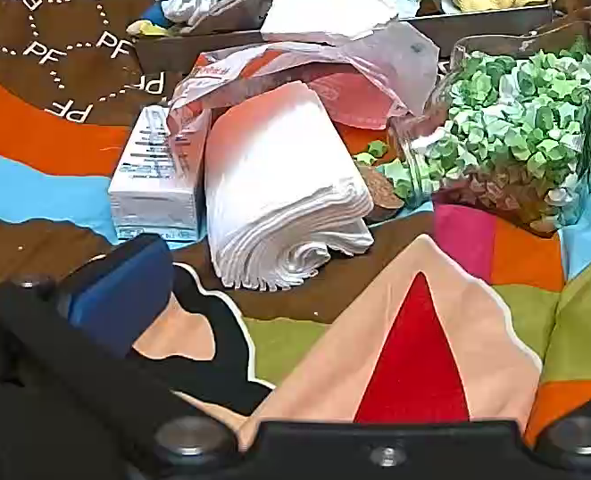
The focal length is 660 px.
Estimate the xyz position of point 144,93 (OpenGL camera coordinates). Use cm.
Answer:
(-14.0, 12.9, -58.6)

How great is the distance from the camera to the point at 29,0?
2.039ft

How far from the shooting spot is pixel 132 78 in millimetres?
598

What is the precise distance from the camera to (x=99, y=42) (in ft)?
2.052

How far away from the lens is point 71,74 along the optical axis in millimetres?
586

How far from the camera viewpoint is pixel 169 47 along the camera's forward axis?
23.70 inches

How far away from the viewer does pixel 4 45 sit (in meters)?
0.576

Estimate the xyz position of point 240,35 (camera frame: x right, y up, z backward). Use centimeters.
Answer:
(-5.1, 17.9, -57.0)

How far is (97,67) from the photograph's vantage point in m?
0.602

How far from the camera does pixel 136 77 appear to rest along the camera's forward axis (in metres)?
0.601

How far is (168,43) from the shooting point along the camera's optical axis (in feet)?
1.976
